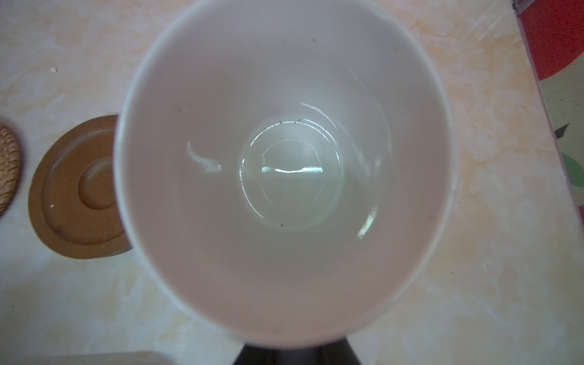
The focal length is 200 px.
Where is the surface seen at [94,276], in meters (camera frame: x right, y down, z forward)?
(-0.154, 0.072, 0.158)

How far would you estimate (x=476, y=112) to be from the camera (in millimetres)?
204

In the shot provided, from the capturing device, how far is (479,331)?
0.156 m

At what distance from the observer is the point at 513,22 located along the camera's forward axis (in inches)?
9.39

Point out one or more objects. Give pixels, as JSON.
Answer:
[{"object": "white-inside cup", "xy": [284, 173]}]

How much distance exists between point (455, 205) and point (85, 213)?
1.007ft

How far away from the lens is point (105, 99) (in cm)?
19.5

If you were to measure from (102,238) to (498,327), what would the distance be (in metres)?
0.310

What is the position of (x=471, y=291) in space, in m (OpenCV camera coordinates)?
(0.143, 0.086, 0.163)

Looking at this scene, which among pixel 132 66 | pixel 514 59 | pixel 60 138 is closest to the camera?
pixel 60 138

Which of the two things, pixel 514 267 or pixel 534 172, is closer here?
pixel 514 267

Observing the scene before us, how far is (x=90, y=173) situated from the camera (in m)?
0.169

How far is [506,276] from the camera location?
16.7 centimetres

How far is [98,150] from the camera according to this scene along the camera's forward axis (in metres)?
0.172

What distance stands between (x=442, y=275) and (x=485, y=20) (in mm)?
276

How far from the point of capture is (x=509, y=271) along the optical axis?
0.168 meters

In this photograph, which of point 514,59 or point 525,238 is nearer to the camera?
point 525,238

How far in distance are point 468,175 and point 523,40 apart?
182mm
